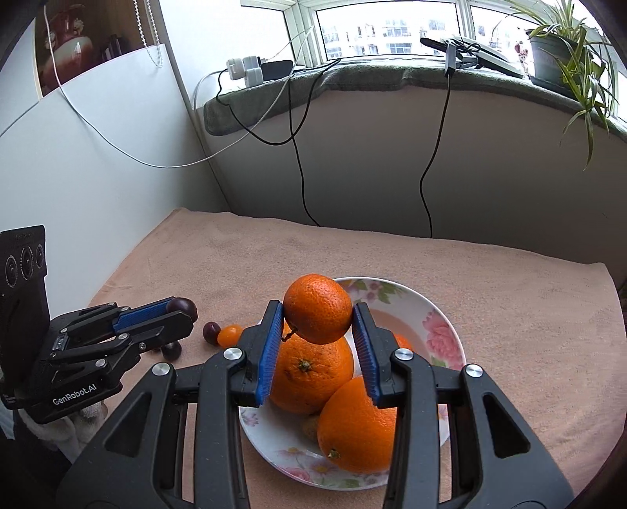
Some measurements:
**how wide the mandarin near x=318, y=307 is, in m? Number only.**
0.036

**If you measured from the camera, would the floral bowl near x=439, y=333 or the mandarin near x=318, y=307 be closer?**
mandarin

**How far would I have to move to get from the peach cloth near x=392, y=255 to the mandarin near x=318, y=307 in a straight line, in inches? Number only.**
7.2

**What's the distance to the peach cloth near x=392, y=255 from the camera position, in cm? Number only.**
26.6

